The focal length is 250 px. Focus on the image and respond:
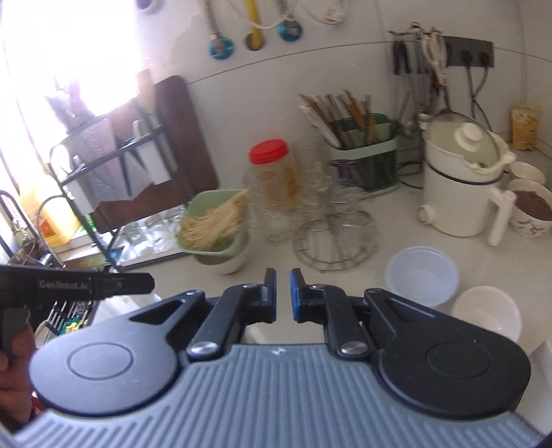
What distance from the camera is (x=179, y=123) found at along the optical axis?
50.9 centimetres

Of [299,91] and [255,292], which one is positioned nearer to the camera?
[255,292]

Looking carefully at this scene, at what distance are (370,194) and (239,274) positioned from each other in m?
0.351

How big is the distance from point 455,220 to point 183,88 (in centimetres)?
63.2

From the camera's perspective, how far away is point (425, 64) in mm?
410

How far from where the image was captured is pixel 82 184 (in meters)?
0.443

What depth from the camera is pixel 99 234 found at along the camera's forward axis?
24.23 inches

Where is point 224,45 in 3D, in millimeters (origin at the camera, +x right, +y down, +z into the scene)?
(-119, -362, 459)

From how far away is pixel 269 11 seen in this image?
0.420 metres

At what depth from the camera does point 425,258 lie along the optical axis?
0.374 metres

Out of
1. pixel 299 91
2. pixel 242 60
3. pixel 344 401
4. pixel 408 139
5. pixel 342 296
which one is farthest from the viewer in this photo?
pixel 408 139

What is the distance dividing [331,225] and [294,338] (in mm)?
261

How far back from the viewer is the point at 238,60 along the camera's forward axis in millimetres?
493

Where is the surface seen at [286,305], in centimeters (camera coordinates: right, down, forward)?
(1.3, 15.9, 40.9)

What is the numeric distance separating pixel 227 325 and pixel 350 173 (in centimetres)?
52.9

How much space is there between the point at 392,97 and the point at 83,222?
0.834 meters

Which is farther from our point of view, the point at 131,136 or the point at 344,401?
the point at 131,136

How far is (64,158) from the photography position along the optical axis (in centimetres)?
41.7

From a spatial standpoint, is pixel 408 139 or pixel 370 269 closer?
pixel 370 269

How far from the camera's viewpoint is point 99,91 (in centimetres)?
45.1

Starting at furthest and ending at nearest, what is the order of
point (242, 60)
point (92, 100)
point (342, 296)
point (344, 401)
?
point (242, 60) → point (92, 100) → point (342, 296) → point (344, 401)

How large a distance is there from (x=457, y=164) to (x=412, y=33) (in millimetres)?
312

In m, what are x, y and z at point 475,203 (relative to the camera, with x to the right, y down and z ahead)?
(0.349, -0.014, 0.354)
